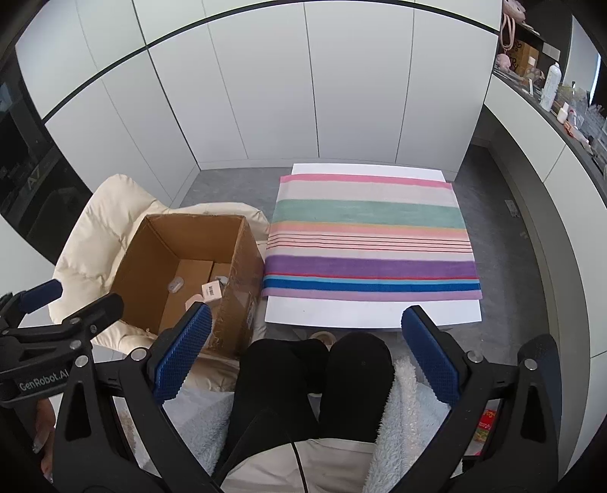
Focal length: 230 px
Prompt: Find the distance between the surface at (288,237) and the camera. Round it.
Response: 25in

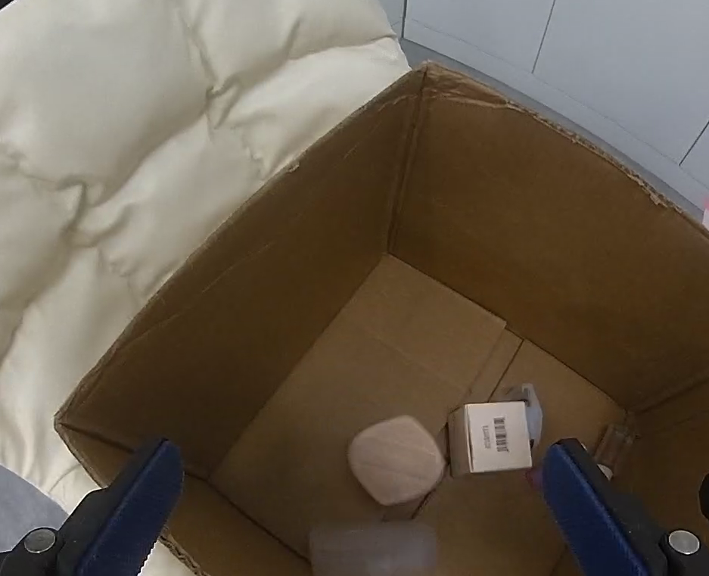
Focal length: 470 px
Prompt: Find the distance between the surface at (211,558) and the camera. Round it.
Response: 6in

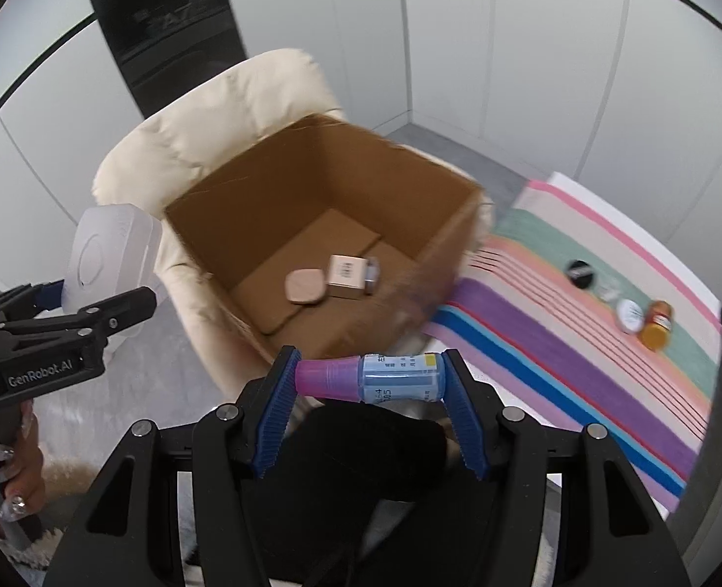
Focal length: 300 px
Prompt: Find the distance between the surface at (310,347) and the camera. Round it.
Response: 18in

